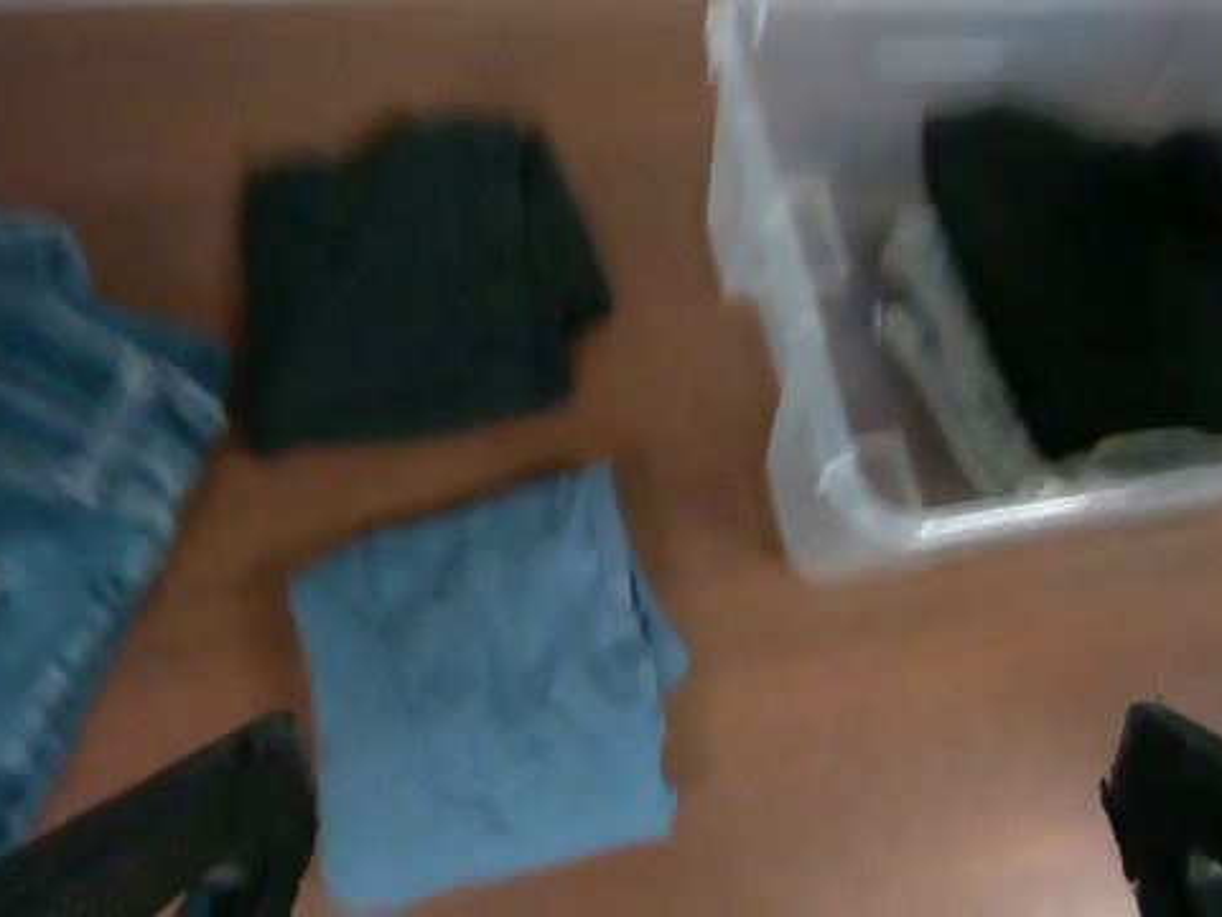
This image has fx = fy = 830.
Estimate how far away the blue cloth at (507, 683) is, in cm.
34.7
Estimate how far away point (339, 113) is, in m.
0.48
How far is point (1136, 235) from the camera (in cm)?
42.0
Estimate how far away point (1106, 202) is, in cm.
42.9
